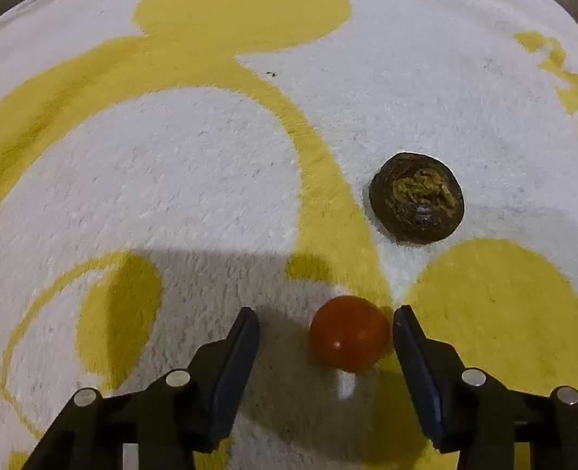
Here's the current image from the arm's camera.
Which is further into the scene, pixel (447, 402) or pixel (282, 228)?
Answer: pixel (282, 228)
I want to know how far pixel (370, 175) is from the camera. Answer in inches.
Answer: 5.7 in
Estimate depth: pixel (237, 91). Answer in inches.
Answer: 6.1 in
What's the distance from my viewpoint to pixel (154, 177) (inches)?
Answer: 5.5 in
